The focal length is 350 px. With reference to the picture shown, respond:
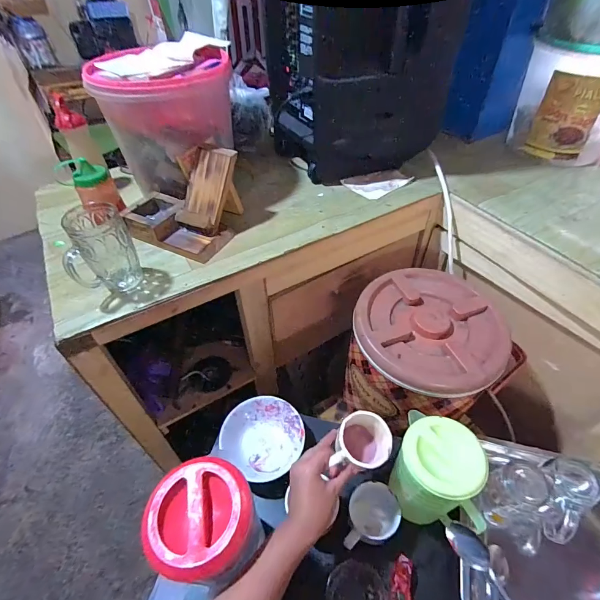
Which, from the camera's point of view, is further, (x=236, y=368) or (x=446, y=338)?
(x=236, y=368)

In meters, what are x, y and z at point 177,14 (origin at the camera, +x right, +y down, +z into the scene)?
(-0.402, -0.940, 1.154)

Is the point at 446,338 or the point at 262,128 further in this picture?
the point at 262,128

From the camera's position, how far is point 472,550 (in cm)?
40.5

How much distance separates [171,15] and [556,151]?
130.7 centimetres

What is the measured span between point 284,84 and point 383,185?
0.313 meters

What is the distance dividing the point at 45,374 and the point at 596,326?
1983 mm

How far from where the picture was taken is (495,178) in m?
0.797

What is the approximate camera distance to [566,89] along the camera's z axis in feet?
2.420

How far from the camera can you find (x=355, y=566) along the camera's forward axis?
543 millimetres

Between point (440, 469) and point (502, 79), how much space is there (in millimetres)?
881

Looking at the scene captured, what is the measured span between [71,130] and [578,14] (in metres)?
1.022

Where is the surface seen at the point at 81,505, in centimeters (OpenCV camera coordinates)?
(-80.8, 75.9, 129.5)

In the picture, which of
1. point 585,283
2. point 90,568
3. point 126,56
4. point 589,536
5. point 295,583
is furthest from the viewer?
point 90,568

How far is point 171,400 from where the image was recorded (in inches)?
30.42

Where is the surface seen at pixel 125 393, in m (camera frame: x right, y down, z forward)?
(-0.336, 0.179, 0.673)

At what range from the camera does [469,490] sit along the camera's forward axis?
0.454 m

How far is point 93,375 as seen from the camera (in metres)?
0.591

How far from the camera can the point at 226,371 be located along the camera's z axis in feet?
2.864

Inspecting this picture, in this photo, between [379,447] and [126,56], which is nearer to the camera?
[379,447]

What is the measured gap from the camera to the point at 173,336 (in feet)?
2.537

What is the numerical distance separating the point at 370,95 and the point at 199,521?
77.1 cm

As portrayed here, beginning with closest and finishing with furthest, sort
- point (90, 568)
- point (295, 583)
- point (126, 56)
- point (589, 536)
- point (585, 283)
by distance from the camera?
point (295, 583) → point (585, 283) → point (126, 56) → point (589, 536) → point (90, 568)
